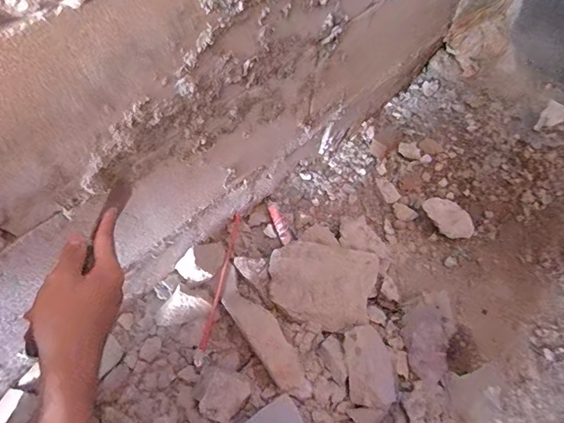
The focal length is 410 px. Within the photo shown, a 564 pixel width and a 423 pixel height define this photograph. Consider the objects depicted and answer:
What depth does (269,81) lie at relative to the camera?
1.872 feet

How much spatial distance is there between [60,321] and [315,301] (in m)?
0.48

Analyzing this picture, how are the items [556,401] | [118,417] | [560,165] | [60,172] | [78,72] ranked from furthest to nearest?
1. [560,165]
2. [556,401]
3. [118,417]
4. [60,172]
5. [78,72]

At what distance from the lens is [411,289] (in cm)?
81.3

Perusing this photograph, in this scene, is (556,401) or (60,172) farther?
(556,401)

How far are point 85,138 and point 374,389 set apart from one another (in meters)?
0.55

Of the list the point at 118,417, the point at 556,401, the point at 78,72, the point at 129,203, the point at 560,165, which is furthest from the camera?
the point at 560,165

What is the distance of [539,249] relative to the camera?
2.872ft

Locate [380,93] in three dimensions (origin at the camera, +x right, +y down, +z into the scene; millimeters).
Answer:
(222, -267, 929)

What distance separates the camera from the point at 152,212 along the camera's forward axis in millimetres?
579

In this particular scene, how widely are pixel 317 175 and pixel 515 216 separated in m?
0.44

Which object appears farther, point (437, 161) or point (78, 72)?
point (437, 161)

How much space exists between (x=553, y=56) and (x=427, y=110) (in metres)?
0.33

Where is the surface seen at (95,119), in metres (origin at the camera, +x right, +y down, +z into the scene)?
(-0.181, -0.090, 0.400)

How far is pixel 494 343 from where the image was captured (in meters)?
0.77

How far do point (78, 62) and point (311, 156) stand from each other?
602 millimetres

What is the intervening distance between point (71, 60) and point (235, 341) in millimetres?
517

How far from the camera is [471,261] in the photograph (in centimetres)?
84.5

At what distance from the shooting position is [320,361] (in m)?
0.70

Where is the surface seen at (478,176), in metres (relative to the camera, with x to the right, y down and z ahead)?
(0.451, -0.081, 0.945)

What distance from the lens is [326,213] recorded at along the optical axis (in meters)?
0.88

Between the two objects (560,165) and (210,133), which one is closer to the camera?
(210,133)

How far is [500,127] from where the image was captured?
1.00 metres
